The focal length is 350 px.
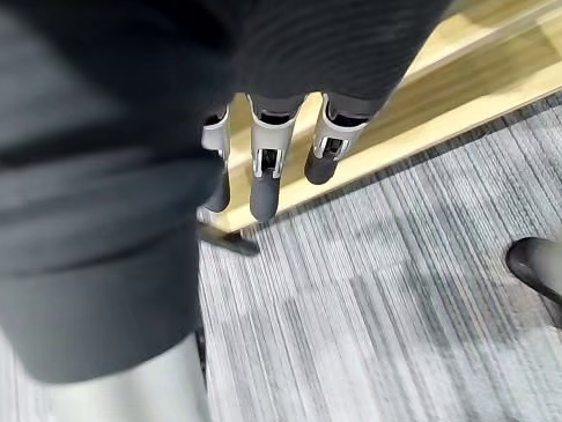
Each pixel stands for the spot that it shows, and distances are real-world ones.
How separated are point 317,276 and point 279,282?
67mm

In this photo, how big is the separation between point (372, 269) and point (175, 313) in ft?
1.744

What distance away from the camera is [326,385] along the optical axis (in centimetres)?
54.0

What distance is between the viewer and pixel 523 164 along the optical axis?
0.528 metres

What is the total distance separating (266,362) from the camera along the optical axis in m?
0.577

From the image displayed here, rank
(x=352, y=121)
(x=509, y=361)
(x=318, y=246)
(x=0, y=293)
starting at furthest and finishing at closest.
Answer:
(x=318, y=246) > (x=509, y=361) > (x=352, y=121) > (x=0, y=293)

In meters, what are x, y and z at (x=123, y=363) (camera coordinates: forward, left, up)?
(0.051, 0.024, -0.024)

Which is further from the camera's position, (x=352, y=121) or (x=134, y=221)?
(x=352, y=121)

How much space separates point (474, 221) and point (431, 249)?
6.8 centimetres

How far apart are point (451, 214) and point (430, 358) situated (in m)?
0.209

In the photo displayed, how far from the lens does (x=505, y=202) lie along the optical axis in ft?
1.720

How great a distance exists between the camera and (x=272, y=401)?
1.837 ft

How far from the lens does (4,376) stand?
77.1 centimetres

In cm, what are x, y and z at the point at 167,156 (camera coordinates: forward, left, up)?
(5.0, 1.7, 0.8)

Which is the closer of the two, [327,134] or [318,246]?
[327,134]

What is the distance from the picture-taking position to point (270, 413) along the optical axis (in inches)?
21.94

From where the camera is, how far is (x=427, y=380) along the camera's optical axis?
0.502 meters

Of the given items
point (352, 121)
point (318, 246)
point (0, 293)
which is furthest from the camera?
point (318, 246)

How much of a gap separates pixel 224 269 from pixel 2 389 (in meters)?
0.675

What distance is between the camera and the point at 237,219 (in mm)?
554

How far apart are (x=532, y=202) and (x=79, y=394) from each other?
0.595 meters

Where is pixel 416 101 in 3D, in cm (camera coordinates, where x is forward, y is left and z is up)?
(48.9, -17.6, 14.4)

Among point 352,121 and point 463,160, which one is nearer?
point 352,121
